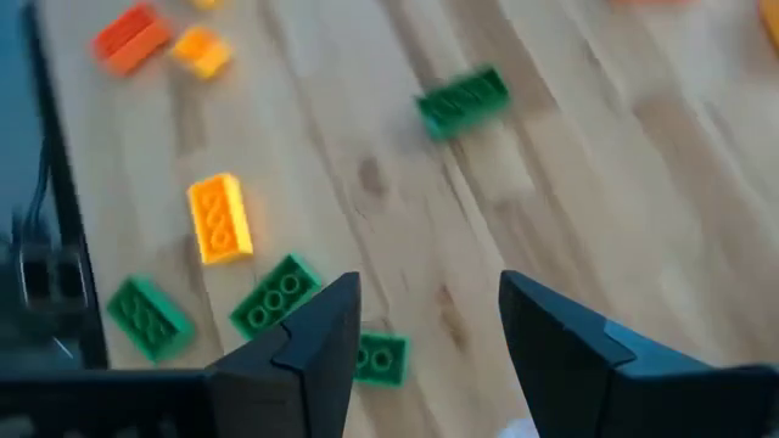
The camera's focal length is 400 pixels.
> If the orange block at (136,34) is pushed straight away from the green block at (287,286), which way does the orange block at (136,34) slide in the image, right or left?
left
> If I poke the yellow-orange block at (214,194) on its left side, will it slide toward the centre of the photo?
yes
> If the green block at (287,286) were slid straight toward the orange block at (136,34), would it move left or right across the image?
left
